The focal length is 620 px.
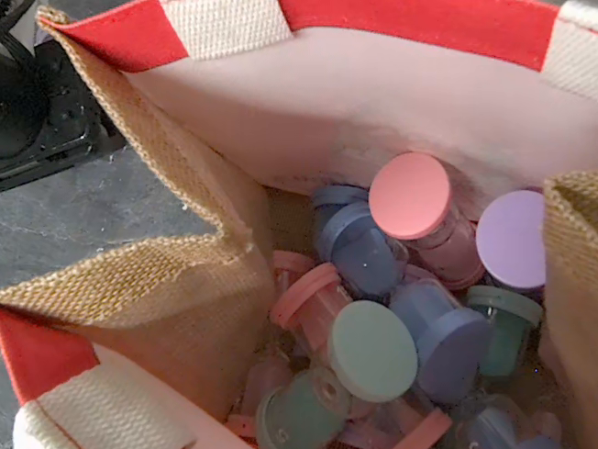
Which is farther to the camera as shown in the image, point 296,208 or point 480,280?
point 296,208

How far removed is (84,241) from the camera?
463mm

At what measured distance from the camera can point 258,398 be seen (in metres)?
0.36

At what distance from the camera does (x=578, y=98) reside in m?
0.19

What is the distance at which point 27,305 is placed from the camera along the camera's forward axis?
189 mm

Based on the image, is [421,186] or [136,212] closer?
[421,186]

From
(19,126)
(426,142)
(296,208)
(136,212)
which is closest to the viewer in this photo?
(426,142)

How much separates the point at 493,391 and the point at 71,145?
27.8 centimetres

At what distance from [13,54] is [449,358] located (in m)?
0.28

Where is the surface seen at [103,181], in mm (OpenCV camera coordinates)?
(-146, -31, 475)

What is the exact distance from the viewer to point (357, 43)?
21.7 cm

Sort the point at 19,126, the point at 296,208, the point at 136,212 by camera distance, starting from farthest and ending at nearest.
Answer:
the point at 136,212 → the point at 296,208 → the point at 19,126

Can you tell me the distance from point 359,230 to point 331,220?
1.7cm

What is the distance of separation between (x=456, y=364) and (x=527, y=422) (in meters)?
0.05

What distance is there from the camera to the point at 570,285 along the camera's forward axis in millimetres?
188

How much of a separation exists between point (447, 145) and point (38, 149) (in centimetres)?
23.3

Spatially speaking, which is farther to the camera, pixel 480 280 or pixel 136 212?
pixel 136 212

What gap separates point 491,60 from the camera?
198 mm

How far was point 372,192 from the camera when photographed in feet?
1.04

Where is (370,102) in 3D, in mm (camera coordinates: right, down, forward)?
(31, -49, 259)

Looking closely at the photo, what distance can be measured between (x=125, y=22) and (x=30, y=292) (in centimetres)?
8.7

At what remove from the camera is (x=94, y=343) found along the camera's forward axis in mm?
205

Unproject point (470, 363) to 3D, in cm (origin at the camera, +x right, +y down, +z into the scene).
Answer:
(8.7, 6.4, 30.7)
